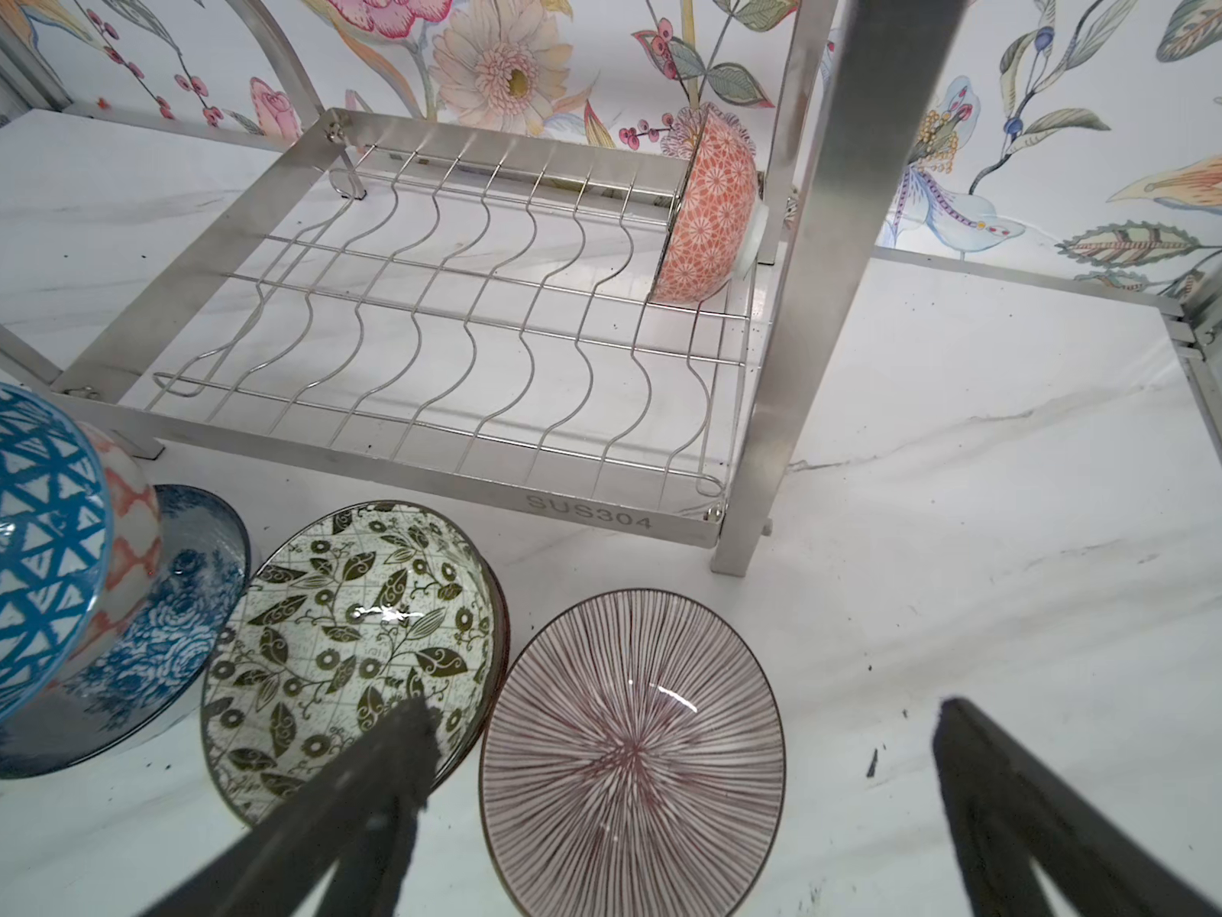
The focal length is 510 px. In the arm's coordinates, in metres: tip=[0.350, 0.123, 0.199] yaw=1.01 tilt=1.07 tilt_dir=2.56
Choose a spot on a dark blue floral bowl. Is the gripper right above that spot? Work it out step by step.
Dark blue floral bowl: at (172, 627)
Going straight down, the gripper lands at: (664, 776)
Gap right in the image ≈ -0.259 m
Gap up in the image ≈ 0.065 m
Image right, in the arm's axes = (cos(yaw), sin(yaw)) = (cos(1.01), sin(1.01)) = (0.532, 0.847)
Image up, in the arm's axes = (-sin(yaw), cos(yaw)) = (-0.847, 0.532)
Move = gap right * image right + gap up * image up = -0.259 * (0.532, 0.847) + 0.065 * (-0.847, 0.532) = (-0.193, -0.185) m
Goal = tip + move = (0.350, 0.123) + (-0.193, -0.185) = (0.157, -0.062) m
Distance to move = sqrt((-0.193)^2 + (-0.185)^2) = 0.267 m
Lined up (within 0.02 m)? 0.267 >= 0.02, so no
